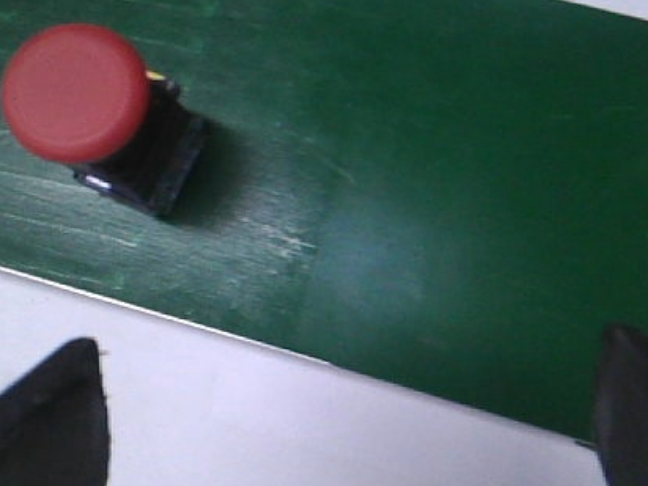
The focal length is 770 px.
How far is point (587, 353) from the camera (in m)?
0.254
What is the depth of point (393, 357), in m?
0.255
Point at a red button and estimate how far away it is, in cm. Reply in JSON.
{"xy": [76, 95], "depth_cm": 19.4}
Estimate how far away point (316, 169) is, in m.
0.269
